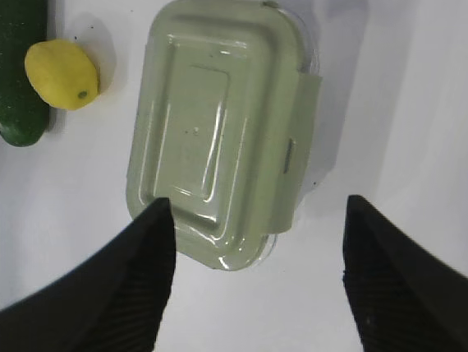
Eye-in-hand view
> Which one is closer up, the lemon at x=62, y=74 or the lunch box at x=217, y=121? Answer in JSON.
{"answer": "lunch box"}
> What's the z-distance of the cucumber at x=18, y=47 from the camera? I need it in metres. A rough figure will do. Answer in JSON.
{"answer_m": 0.35}
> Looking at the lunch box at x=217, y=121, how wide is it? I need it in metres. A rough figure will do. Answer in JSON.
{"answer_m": 0.10}
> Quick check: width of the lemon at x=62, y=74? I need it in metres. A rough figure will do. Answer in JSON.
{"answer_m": 0.05}
